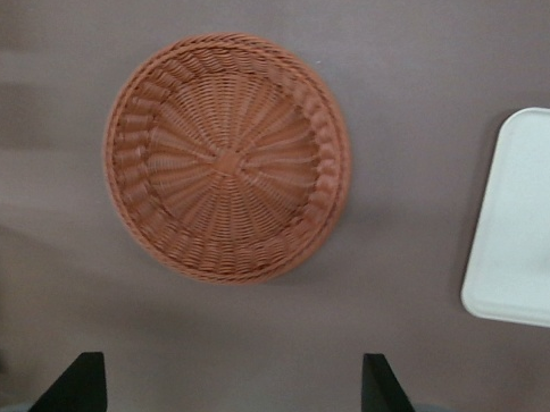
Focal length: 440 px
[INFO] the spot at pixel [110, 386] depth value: 66.2 cm.
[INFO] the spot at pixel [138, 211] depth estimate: 56.0 cm.
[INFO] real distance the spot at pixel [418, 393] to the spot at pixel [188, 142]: 46.6 cm.
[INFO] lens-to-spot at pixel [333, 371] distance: 61.7 cm.
